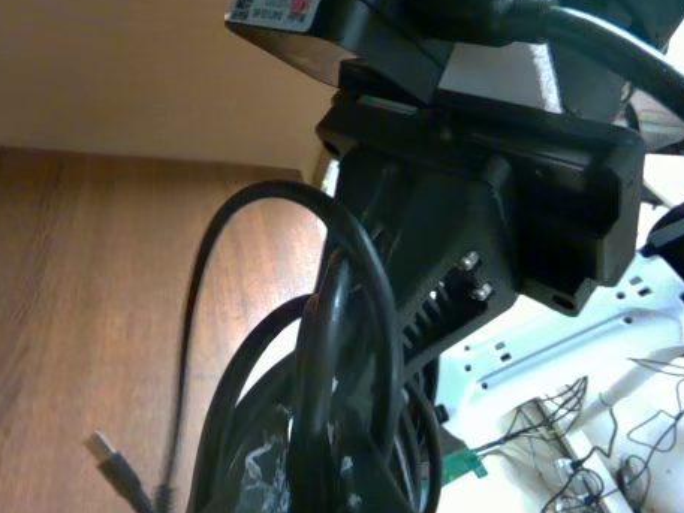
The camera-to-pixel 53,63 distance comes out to 66.6 centimetres.
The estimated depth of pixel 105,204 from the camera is 69.6 centimetres.
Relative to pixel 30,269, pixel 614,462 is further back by 105.1 centimetres.
